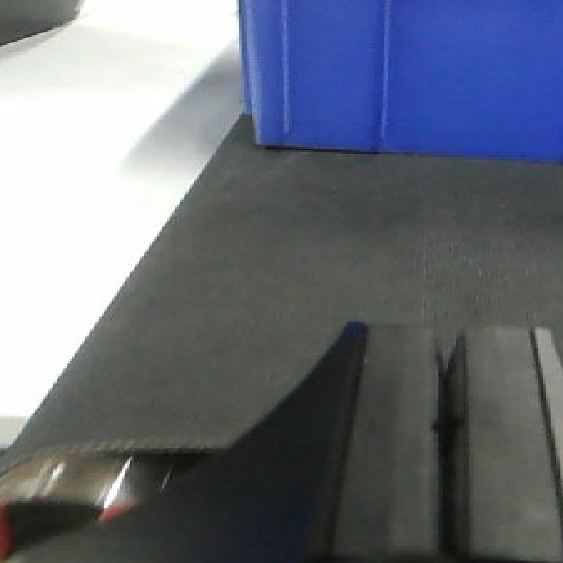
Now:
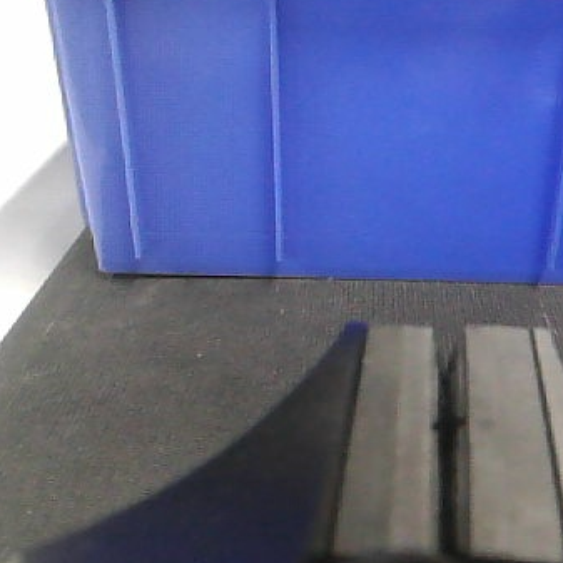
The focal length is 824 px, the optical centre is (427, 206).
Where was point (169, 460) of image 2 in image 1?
[325, 234]
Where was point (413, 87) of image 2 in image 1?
[482, 12]
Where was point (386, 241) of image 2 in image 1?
[459, 126]
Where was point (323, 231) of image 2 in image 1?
[414, 117]
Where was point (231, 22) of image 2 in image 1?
out of view
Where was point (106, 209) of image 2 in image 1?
[265, 97]
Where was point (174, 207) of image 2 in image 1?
[312, 97]
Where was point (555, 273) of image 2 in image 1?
out of view
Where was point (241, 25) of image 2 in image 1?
out of view
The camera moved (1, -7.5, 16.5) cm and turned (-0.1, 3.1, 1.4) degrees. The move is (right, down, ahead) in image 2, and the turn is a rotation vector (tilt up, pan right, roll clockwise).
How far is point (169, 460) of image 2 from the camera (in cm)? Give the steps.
In image 1: (325, 234)
Lens distortion: small
With the camera's turn undone = (325, 234) rotated by (0.1, -3.1, -1.4) degrees = (280, 236)
Shift in y = 236 - 460 = -224 px
Pixels from centre = 236 - 206 = 30 px
Depth = (focal length * move down - pixels from centre * move ahead) / shift = (824 * (-7.5) - 30 * 16.5) / (-224) = (-6180 - 495) / (-224) = -6675 / (-224) = 29.8 cm
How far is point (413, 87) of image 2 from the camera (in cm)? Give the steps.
In image 1: (482, 12)
Lens distortion: small
With the camera's turn undone = (482, 12) rotated by (0.1, -3.1, -1.4) degrees = (433, 10)
Shift in y = 10 - 87 = -77 px
Pixels from centre = 10 - 206 = -196 px
Depth = (focal length * move down - pixels from centre * move ahead) / shift = (824 * (-7.5) - (-196) * 16.5) / (-77) = (-6180 - (-3234)) / (-77) = -2946 / (-77) = 38.3 cm
